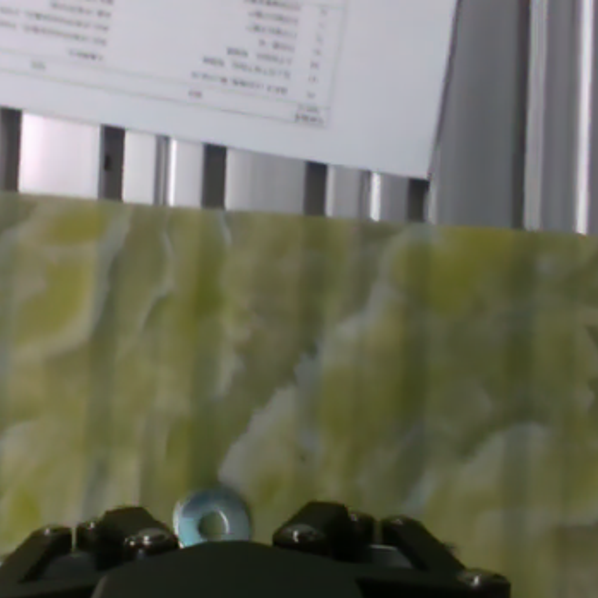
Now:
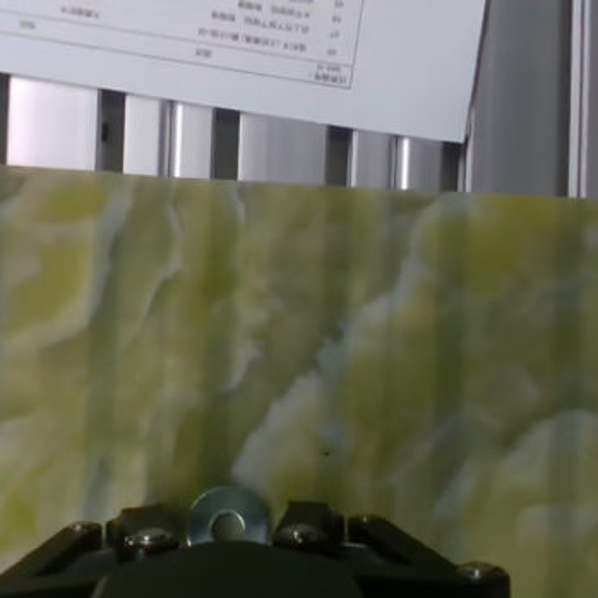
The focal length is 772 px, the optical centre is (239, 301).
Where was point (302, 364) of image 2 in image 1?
[281, 376]
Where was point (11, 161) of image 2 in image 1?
[22, 189]
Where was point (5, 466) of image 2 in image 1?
[12, 464]
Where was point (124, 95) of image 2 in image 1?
[123, 131]
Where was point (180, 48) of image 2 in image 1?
[176, 90]
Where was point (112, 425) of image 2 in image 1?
[108, 429]
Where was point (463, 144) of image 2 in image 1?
[427, 180]
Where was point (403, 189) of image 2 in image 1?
[373, 219]
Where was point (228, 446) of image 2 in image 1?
[213, 449]
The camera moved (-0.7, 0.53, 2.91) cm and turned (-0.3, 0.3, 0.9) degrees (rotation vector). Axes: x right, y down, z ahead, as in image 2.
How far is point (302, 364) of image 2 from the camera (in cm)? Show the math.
Match in image 1: (281, 376)
Lens distortion: small
With the camera's turn undone = (281, 376) rotated by (0.3, -0.3, -0.9) degrees = (278, 371)
Disparity in x = 278 - 302 = -24 px
Pixels from centre = 278 - 239 = 39 px
Depth = (focal length · move right - pixels from centre · move ahead) / disparity = (772 · (-0.7) - 39 · 2.91) / (-24) = (-540.4 - 113.49) / (-24) = -653.89 / (-24) = 27.2 cm
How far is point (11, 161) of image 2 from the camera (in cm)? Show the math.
Match in image 1: (22, 189)
Lens distortion: small
With the camera's turn undone = (22, 189) rotated by (0.3, -0.3, -0.9) degrees = (16, 188)
Disparity in y = 188 - 161 = 27 px
Pixels from centre = 188 - 301 = -113 px
Depth = (focal length · move down - pixels from centre · move ahead) / disparity = (772 · 0.53 - (-113) · 2.91) / 27 = (409.16 - (-328.83)) / 27 = 737.99 / 27 = 27.3 cm
